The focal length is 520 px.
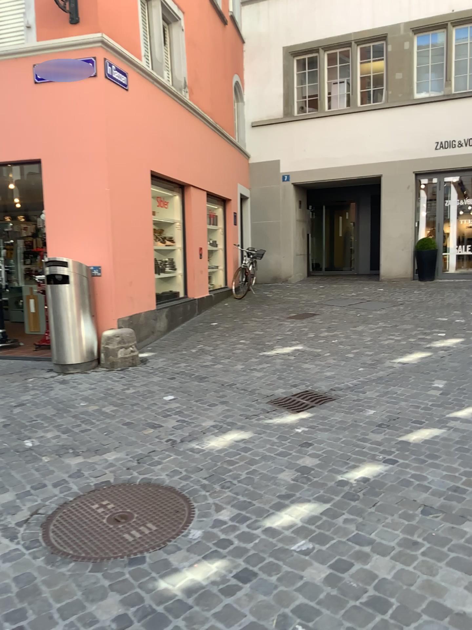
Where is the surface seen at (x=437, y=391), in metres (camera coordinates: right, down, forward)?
(1.66, 0.65, 4.34)

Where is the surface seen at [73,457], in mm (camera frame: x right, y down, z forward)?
(-1071, 948, 3436)

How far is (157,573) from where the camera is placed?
7.17 ft

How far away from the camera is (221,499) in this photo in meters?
2.77

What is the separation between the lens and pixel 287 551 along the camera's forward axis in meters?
2.27

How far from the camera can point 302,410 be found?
4137 mm

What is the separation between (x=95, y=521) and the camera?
2.63 metres

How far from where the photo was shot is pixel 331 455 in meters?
3.25

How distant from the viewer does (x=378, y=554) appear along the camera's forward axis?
2215mm

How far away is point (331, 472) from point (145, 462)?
3.84 ft

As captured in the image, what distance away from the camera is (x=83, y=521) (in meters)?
2.63

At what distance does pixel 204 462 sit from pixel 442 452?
146 centimetres

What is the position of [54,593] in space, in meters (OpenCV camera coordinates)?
(-0.73, 1.12, 2.10)

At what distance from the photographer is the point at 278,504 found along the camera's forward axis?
2.68 meters

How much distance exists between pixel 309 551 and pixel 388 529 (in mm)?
405
